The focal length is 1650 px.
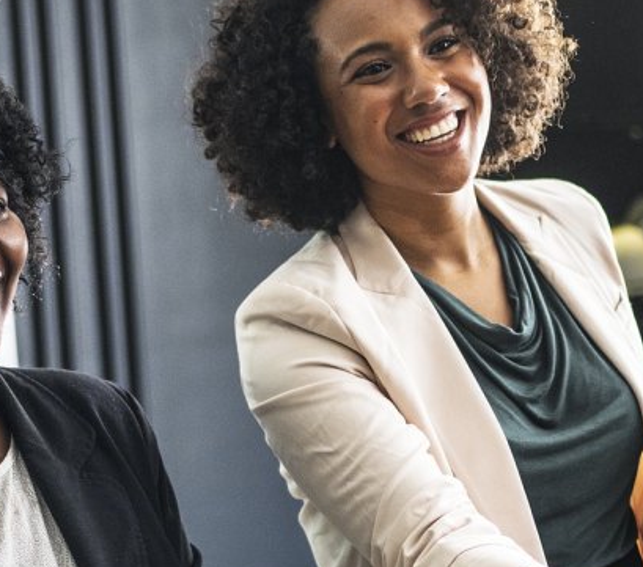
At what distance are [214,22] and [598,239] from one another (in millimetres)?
585

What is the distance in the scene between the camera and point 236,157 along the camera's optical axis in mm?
2181

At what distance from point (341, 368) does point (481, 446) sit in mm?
185

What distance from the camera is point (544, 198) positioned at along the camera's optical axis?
7.13 feet

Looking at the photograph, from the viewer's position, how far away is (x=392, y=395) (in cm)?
187

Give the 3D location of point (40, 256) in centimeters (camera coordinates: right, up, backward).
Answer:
(-34, 3, -202)

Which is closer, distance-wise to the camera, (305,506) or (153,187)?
(305,506)

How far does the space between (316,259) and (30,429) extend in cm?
40

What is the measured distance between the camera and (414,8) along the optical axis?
2032 millimetres

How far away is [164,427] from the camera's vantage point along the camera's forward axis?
3974 mm

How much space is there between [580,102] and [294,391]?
224 centimetres

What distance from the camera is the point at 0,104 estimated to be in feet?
6.09

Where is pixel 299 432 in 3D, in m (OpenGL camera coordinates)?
(-0.02, -0.17, -1.85)

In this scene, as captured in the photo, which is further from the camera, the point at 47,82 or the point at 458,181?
the point at 47,82

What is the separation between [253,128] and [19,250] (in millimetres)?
440

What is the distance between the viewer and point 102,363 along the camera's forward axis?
3.94 metres

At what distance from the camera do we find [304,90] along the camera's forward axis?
2.10 metres

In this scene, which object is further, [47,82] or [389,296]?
[47,82]

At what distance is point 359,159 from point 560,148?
209cm

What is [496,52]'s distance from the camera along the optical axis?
2211mm

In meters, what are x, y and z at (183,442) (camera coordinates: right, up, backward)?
(-0.33, -0.38, -4.00)
